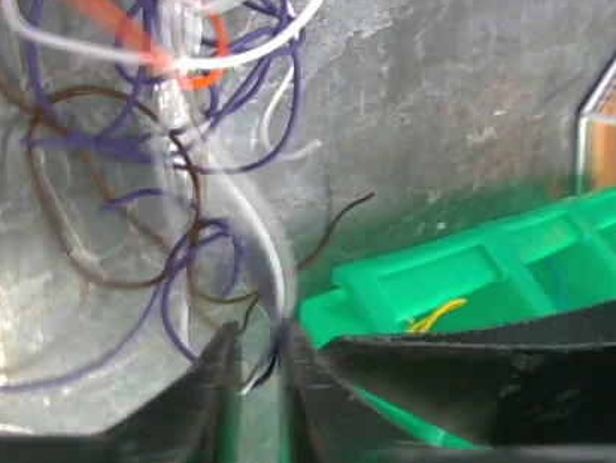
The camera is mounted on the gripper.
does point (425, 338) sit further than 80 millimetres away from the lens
yep
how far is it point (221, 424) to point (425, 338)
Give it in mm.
104 millimetres
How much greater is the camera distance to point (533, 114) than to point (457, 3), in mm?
106 millimetres
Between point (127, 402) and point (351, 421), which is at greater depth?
point (127, 402)
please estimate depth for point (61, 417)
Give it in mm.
181 millimetres
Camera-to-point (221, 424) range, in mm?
85 millimetres
